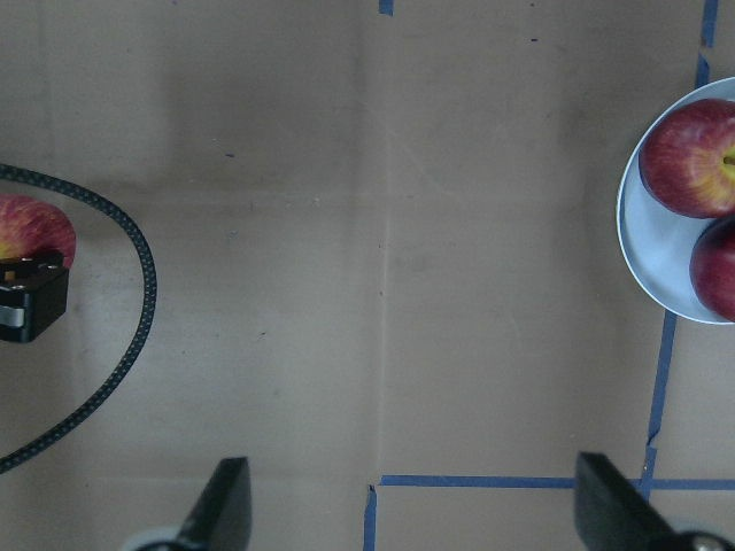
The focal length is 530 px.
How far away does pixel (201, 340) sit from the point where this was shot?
I'd estimate 43.0 centimetres.
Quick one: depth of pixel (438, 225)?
41.4 centimetres.
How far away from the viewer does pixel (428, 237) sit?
That's 41.6 centimetres.
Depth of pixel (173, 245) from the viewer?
I'd estimate 41.5 centimetres.
